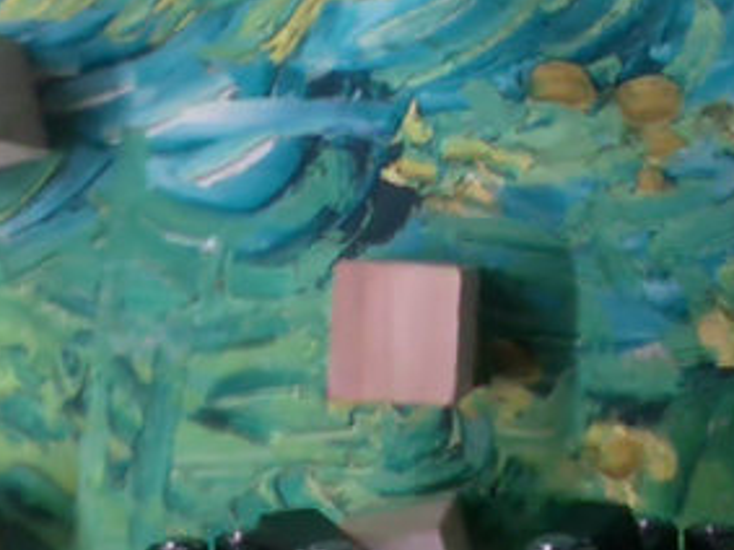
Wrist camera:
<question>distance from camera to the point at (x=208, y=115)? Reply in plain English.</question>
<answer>Maybe 29.2 centimeters.</answer>
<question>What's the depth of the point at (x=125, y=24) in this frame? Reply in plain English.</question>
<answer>It's about 29.6 centimeters away.</answer>
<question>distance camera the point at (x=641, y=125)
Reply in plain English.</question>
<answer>I'd say 26.9 centimeters.</answer>
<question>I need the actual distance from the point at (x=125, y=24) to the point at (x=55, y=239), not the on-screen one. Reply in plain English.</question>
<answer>About 5.6 centimeters, straight-line.</answer>
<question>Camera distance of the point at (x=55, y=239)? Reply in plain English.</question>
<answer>30.0 centimeters from the camera.</answer>
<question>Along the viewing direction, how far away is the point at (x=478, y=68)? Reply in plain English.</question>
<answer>Looks like 27.6 centimeters.</answer>
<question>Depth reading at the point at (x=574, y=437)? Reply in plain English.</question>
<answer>27.4 centimeters.</answer>
